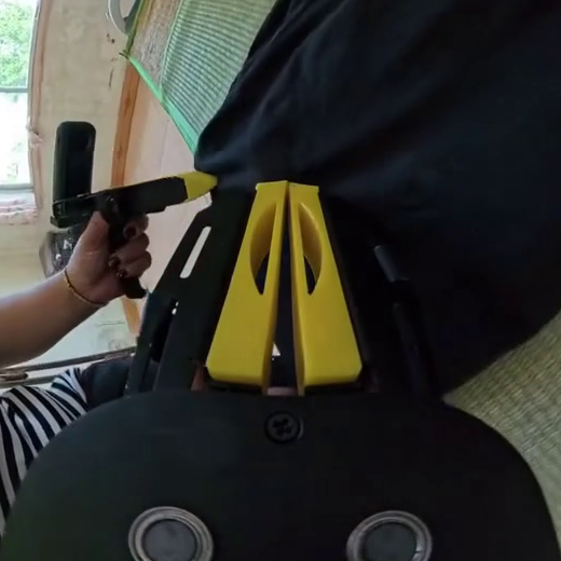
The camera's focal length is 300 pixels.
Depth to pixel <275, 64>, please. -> About 16.3 cm.
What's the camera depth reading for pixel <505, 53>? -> 7.7 cm.
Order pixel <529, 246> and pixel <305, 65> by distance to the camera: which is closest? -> Pixel <529, 246> is in front.
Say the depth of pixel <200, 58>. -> Pixel <200, 58> sits about 27.5 cm away.
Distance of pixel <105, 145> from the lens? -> Looks like 245.5 cm.
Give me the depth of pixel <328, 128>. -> That's 14.6 cm.
